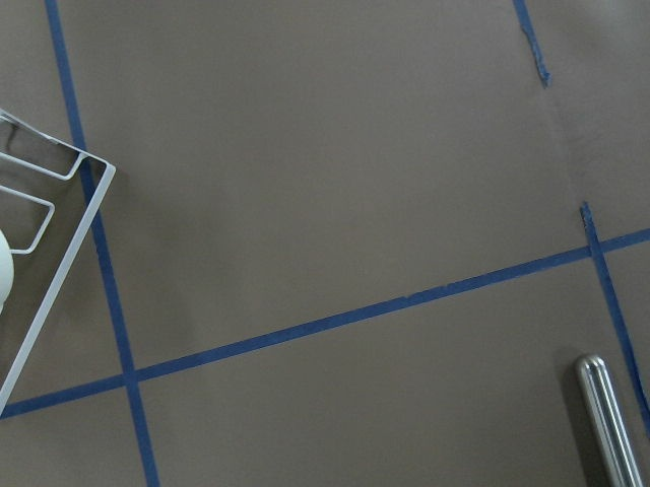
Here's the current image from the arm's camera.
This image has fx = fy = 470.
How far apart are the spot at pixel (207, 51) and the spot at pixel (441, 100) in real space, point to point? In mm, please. 207 mm
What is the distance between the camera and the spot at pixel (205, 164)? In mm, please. 401 mm
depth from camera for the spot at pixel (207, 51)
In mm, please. 410 mm
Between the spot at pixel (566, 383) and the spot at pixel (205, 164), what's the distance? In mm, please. 352 mm
